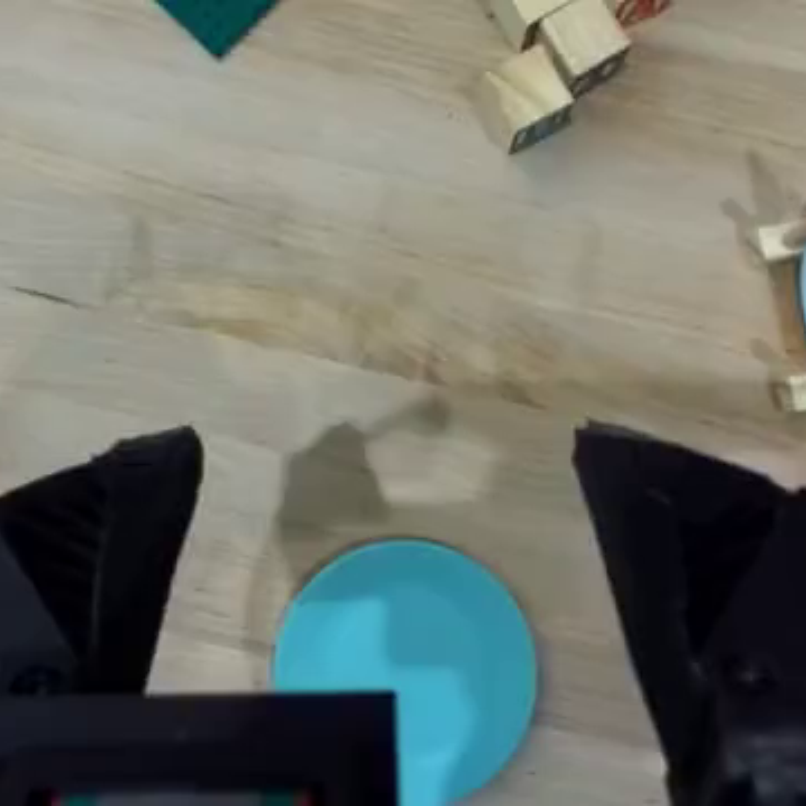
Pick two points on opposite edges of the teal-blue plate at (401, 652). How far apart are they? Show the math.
Physical size: about 11.4 cm
Edge pixels: (319, 571), (513, 751)
Size in the image = sqrt((513 - 319)^2 + (751 - 571)^2) = 265 px
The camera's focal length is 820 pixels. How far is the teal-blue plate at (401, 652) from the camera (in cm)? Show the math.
Distance from the camera = focal length * physical size / size in the image = 820 * 11.4 / 265 = 35.3 cm
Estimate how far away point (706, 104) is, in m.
0.382
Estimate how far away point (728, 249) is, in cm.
37.6
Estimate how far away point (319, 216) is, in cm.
38.2
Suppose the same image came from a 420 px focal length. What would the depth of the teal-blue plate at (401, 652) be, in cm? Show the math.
Distance from the camera = focal length * physical size / size in the image = 420 * 11.4 / 265 = 18.1 cm
